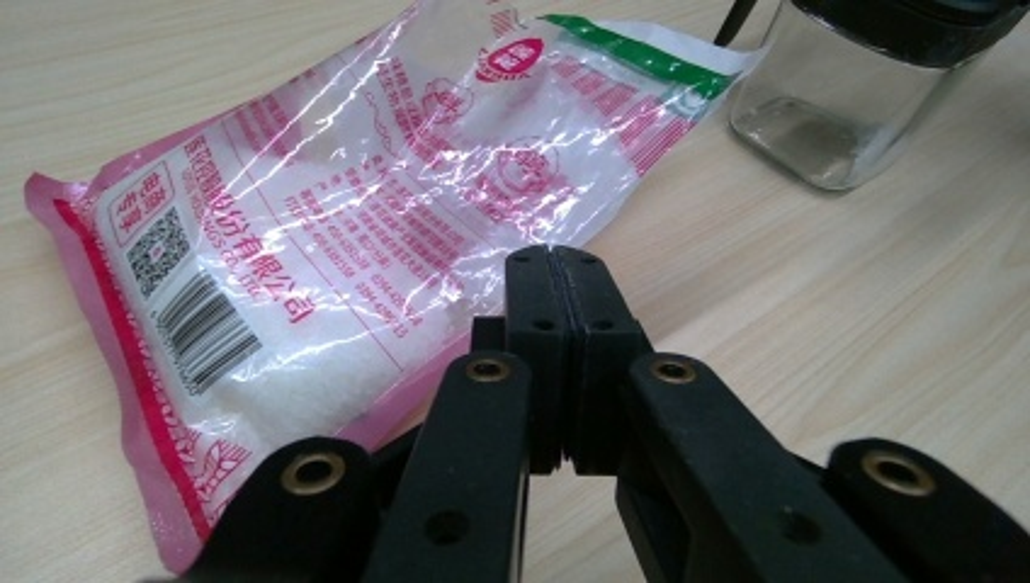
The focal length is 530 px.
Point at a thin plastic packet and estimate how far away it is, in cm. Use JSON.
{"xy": [285, 246], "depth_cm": 15.6}
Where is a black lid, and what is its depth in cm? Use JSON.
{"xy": [931, 32], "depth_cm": 18.7}
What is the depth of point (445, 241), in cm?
16.2
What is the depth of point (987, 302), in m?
0.22
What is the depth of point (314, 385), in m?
0.14
